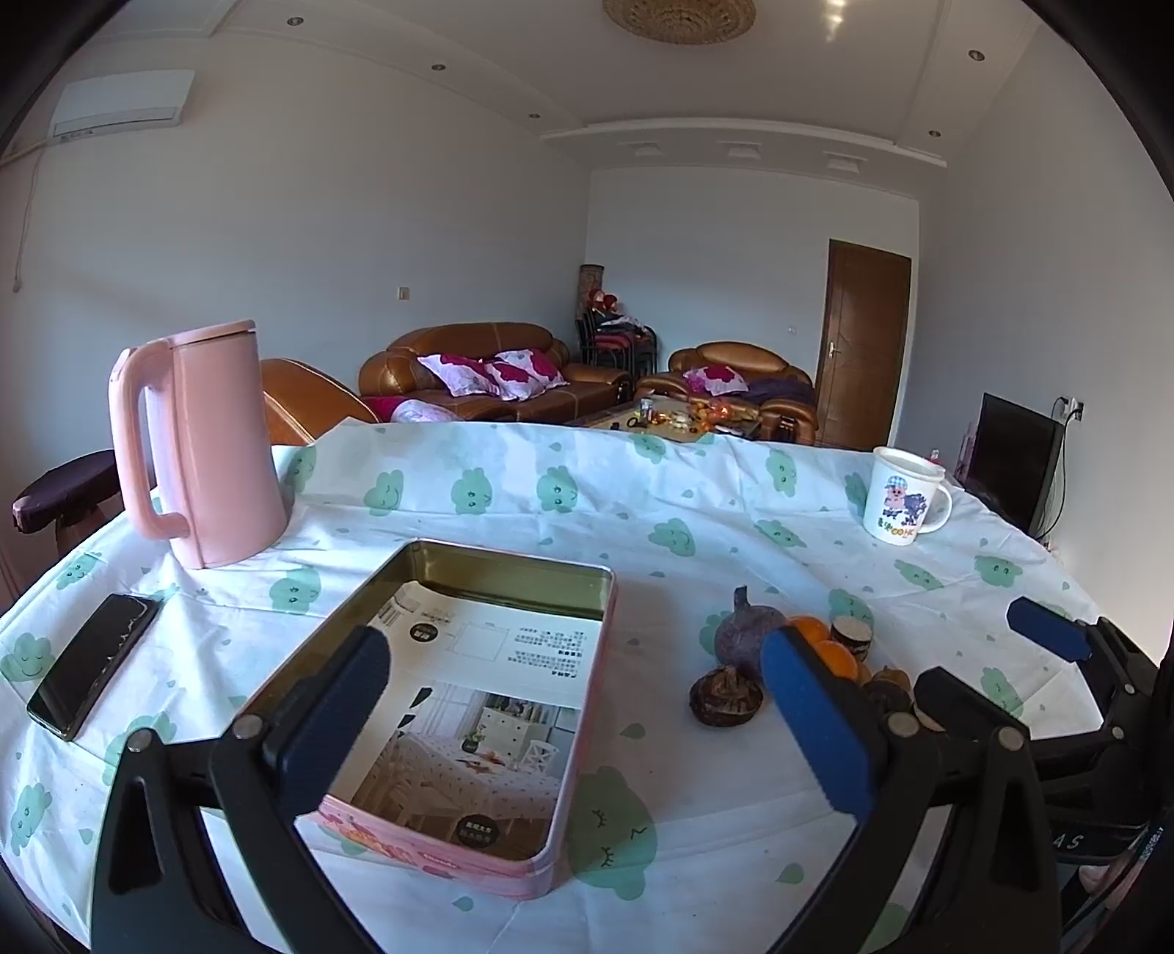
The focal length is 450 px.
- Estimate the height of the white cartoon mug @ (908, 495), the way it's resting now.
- around 9.0 cm
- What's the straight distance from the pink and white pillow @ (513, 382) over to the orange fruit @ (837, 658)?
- around 277.2 cm
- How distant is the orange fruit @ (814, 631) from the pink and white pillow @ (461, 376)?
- around 246.4 cm
